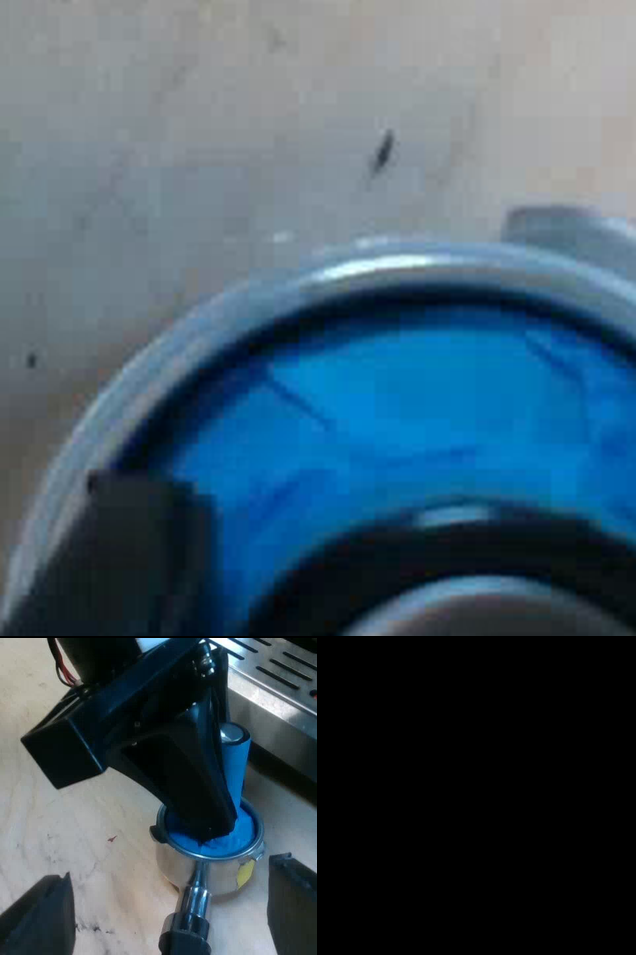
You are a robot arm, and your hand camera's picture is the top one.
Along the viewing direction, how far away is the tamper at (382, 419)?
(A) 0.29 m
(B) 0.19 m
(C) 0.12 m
(C) 0.12 m

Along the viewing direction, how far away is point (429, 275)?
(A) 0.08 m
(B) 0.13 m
(B) 0.13 m

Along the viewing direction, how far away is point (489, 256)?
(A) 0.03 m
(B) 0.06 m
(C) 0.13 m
(C) 0.13 m

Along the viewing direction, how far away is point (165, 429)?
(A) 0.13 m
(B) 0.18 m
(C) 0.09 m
(A) 0.13 m

